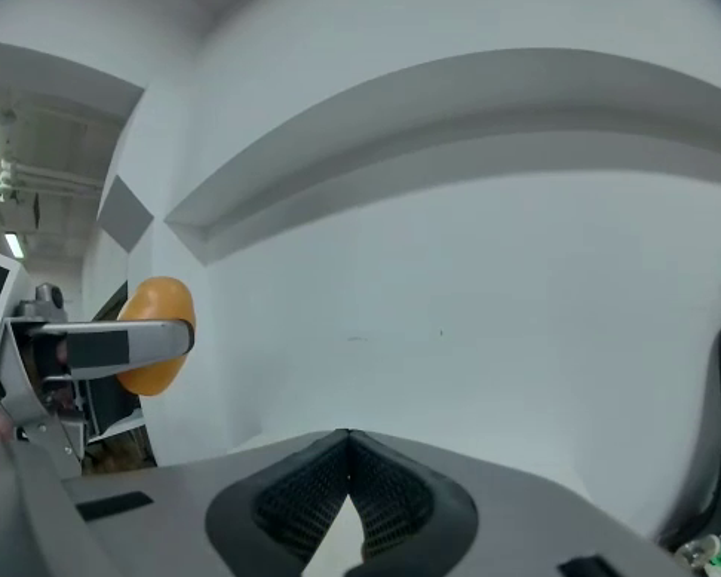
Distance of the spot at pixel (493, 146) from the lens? Somewhere near 15.1 in.
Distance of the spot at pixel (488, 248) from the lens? Somewhere near 14.9 in.
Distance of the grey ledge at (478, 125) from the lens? Somewhere near 15.6 in.
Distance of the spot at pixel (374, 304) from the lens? Somewhere near 18.0 in.
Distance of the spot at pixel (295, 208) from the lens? Somewhere near 21.9 in.
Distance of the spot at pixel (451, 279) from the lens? Somewhere near 15.8 in.
